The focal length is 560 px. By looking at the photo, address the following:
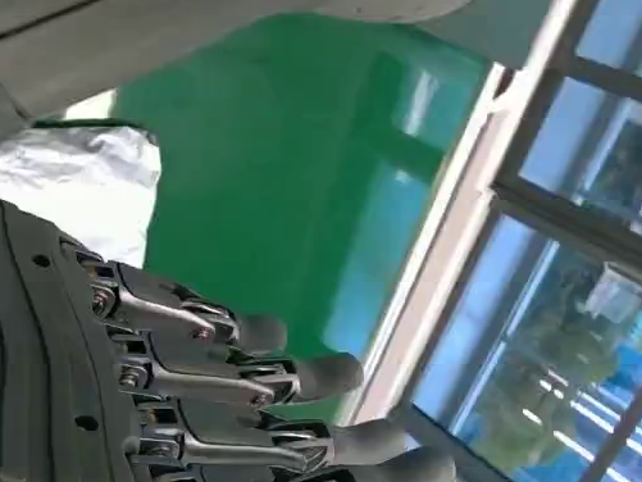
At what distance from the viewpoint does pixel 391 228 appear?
701mm

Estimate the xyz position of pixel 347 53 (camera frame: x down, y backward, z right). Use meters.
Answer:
(-0.156, -0.462, 0.023)

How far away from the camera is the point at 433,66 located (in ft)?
1.875

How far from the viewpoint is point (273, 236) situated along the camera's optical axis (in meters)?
0.522

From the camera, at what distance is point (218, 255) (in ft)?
1.566

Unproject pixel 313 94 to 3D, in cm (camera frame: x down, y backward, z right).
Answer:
(-12.1, -45.7, -0.6)

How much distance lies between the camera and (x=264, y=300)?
57.1cm

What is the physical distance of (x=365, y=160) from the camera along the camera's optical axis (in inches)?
22.55

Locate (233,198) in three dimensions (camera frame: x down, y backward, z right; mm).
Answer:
(-35, -454, -71)

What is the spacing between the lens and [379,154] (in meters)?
0.586

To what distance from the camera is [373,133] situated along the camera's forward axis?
1.825 feet

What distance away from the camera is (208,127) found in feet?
1.297
